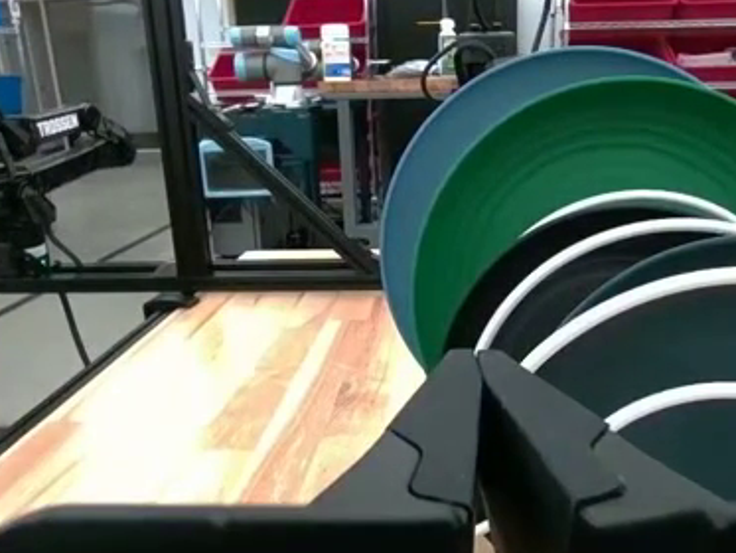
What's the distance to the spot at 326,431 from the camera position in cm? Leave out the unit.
48.0
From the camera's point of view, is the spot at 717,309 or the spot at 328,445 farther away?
spot at 328,445
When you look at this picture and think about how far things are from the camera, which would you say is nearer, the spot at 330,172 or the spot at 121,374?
spot at 121,374
